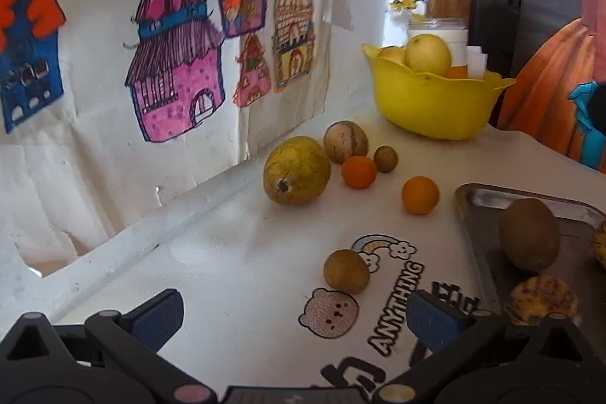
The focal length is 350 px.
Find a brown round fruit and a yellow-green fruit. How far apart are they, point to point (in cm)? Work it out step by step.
Brown round fruit: pixel (344, 271), depth ≈ 21.2 cm
Yellow-green fruit: pixel (297, 169), depth ≈ 27.0 cm
Gap across the image ≈ 7.5 cm
Depth gap = 27.0 − 21.2 = 5.8 cm
Total distance = √(gap across the image² + depth gap²) = √(7.5² + 5.8²) = 9.5 cm
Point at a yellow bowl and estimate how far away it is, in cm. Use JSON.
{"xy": [428, 105], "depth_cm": 39.6}
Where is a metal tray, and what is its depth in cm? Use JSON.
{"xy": [585, 275], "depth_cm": 22.7}
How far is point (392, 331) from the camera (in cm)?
19.6
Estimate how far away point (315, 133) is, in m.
0.424
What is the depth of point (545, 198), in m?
0.309
